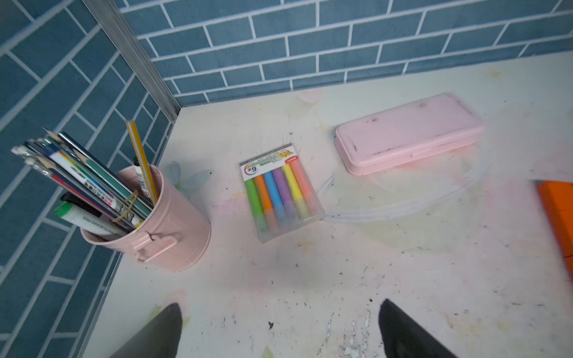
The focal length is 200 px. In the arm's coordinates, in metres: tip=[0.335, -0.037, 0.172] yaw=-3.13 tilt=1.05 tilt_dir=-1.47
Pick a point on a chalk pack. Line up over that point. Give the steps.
Chalk pack: at (280, 191)
Where the gripper would land: (300, 320)
Gap right in the picture ~ -0.021 m
Gap up in the picture ~ 0.157 m
Picture right, in the arm's axes = (cos(yaw), sin(yaw)) = (cos(-3.13), sin(-3.13)) = (-1.000, -0.012)
Picture up, in the arm's axes = (-sin(yaw), cos(yaw)) = (0.012, -1.000)
Move = gap right * picture right + gap up * picture up = -0.021 * (-1.000, -0.012) + 0.157 * (0.012, -1.000) = (0.023, -0.157) m
Goal = tip + move = (0.335, -0.037) + (0.023, -0.157) = (0.358, -0.194) m
Distance to move = sqrt(0.023**2 + (-0.157)**2) = 0.159 m
Already lined up (within 0.02 m)? 0.159 >= 0.02, so no
